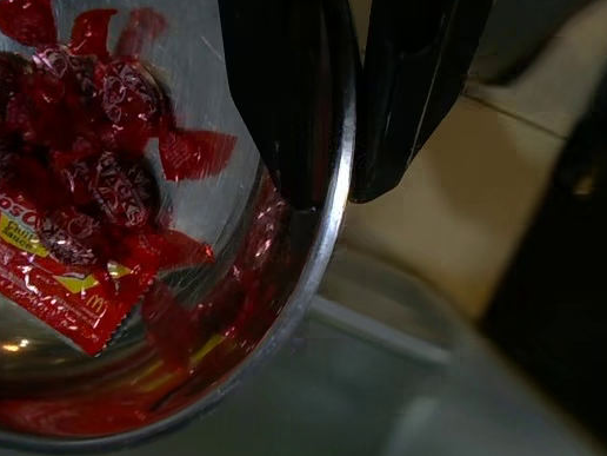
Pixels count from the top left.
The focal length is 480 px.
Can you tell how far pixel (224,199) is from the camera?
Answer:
0.150 metres
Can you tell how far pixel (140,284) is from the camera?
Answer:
0.158 metres
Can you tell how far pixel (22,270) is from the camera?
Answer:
0.153 metres
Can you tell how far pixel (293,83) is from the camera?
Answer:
0.074 metres
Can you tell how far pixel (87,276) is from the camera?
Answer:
0.155 metres
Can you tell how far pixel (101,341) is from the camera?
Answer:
0.159 metres
